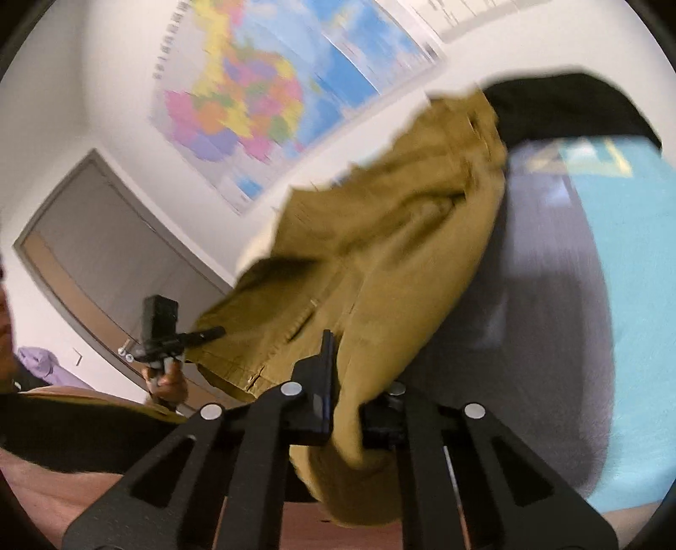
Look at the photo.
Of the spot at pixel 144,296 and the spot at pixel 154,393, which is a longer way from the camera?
the spot at pixel 144,296
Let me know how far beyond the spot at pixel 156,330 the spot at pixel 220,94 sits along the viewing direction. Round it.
approximately 0.20 m
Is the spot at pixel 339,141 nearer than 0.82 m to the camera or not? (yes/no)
yes
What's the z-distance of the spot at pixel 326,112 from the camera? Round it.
approximately 0.52 m
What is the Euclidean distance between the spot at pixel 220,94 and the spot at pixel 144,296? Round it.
approximately 1.31 m
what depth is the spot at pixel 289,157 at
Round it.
approximately 0.67 m
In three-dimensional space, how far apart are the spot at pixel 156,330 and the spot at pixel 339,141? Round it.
approximately 0.57 m
